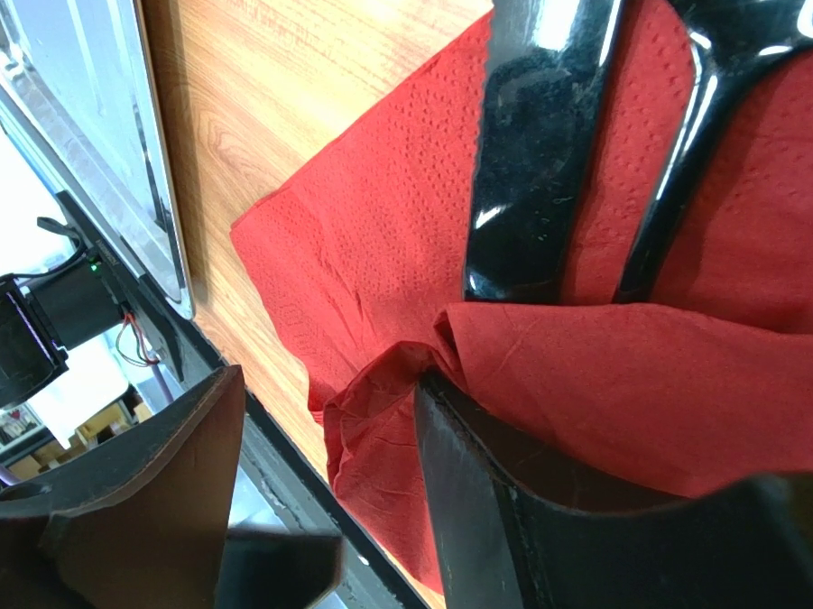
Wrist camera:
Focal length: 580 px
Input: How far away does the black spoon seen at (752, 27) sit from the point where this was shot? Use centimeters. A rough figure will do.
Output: Estimated at 6 centimetres.
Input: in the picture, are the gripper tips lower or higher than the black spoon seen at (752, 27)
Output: The gripper tips are lower in the picture.
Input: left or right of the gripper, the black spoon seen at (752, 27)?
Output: From what I can see, right.
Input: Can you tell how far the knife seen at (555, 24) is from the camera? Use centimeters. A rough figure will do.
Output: Looks like 7 centimetres.
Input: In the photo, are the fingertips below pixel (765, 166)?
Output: Yes.
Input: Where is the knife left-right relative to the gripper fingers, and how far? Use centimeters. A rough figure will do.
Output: Just about 3 centimetres right.
